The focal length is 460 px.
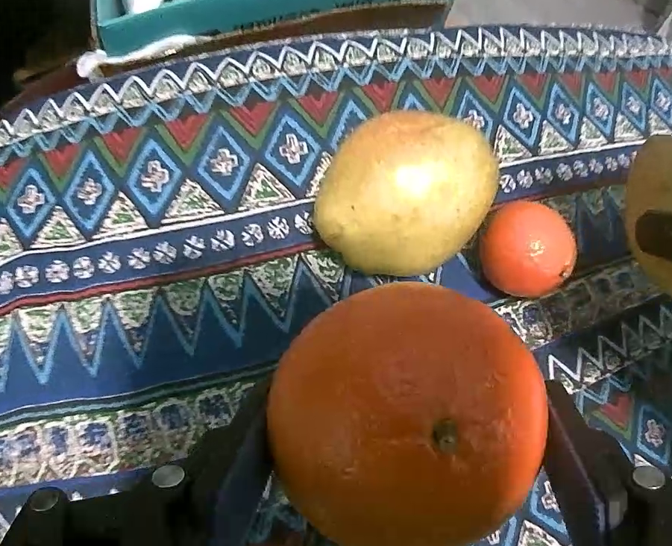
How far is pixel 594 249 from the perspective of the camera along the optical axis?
0.236 meters

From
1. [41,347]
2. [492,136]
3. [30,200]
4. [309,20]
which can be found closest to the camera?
[41,347]

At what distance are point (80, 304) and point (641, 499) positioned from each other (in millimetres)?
213

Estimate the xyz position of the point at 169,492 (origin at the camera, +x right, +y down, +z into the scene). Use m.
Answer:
(-0.032, 0.040, 0.073)

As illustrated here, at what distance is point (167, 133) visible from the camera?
0.727 ft

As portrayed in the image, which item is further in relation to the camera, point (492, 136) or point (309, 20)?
point (309, 20)

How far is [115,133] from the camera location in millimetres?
214

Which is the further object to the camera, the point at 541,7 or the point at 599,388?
the point at 541,7

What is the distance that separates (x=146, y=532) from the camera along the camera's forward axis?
0.063 metres

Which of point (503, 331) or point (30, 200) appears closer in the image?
point (503, 331)

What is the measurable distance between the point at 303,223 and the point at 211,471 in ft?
0.515

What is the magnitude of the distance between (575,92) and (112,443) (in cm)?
33.8

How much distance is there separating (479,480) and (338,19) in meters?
0.401

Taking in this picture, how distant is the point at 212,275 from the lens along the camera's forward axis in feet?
0.682

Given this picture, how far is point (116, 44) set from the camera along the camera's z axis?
304mm

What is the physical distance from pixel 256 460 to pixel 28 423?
14.0cm

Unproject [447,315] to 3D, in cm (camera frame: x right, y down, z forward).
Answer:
(2.2, 0.9, 9.1)

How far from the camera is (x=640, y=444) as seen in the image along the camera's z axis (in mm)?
190

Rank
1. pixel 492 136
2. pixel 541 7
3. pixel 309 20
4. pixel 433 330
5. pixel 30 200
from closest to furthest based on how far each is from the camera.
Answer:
1. pixel 433 330
2. pixel 30 200
3. pixel 492 136
4. pixel 309 20
5. pixel 541 7

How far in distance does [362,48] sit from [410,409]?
222 mm

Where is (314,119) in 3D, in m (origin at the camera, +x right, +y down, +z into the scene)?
(-0.013, -0.081, 0.235)

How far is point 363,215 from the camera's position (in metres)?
0.178

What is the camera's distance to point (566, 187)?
0.249 meters
